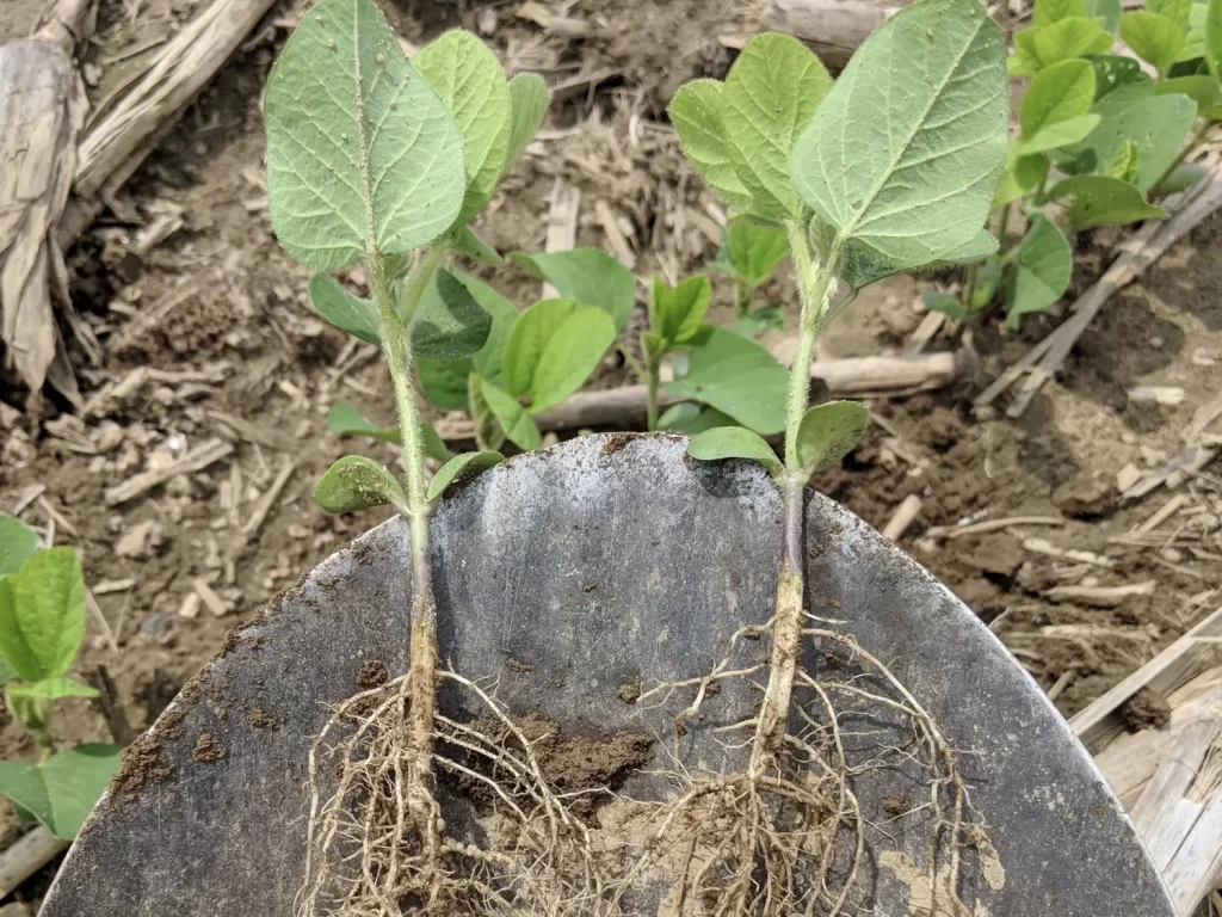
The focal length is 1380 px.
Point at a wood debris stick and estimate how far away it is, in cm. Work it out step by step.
Location: (168, 471)
Endpoints: (105, 499), (233, 444)
Apparent size = √((233 − 105)² + (499 − 444)²) = 139 px
Real size ≈ 4.3 cm
Depth = focal length × real size / apparent size = 1380 × 4.3 / 139 = 42.7 cm
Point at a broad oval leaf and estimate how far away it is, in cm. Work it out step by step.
Location: (470, 108)
Endpoints: (454, 30), (482, 208)
Apparent size = √((482 − 454)² + (208 − 30)²) = 180 px
Real size ≈ 4.3 cm
Depth = focal length × real size / apparent size = 1380 × 4.3 / 180 = 33.0 cm
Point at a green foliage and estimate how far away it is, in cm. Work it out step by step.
Location: (734, 448)
Endpoints: (692, 439), (779, 460)
Apparent size = √((779 − 692)² + (460 − 439)²) = 89 px
Real size ≈ 2.1 cm
Depth = focal length × real size / apparent size = 1380 × 2.1 / 89 = 32.6 cm
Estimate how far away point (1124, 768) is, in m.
0.364
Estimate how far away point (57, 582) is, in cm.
35.2
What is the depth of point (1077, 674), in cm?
39.4
